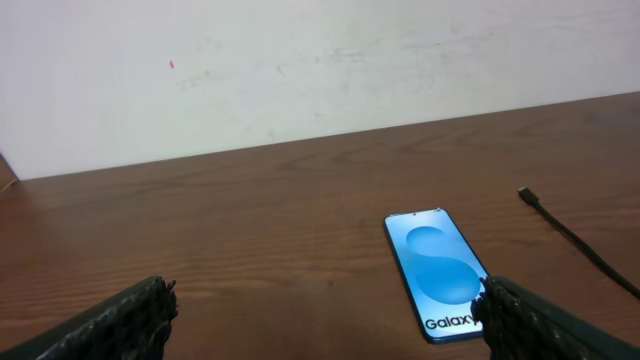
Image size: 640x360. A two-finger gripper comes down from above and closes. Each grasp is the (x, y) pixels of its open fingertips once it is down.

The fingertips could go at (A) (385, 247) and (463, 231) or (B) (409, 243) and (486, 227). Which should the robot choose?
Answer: A

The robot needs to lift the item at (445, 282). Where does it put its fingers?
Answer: [[388, 255], [476, 247]]

